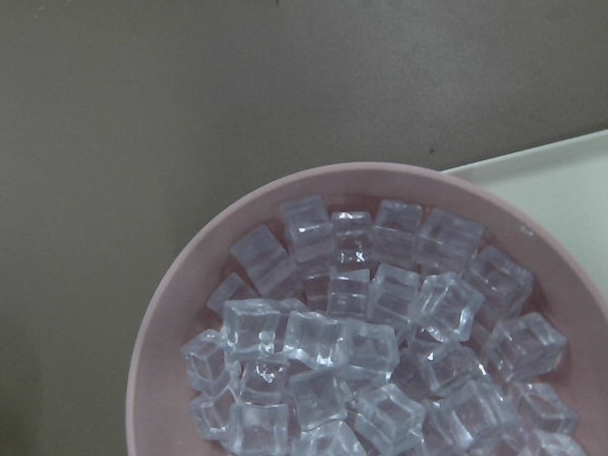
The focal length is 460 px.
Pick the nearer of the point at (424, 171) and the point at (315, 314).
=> Pretty sure it's the point at (424, 171).
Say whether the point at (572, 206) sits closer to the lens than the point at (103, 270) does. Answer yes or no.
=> Yes
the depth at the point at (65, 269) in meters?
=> Somewhere near 0.340m.
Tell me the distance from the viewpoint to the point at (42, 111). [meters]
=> 0.367m or so.
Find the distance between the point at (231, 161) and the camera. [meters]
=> Somewhere near 0.321m.
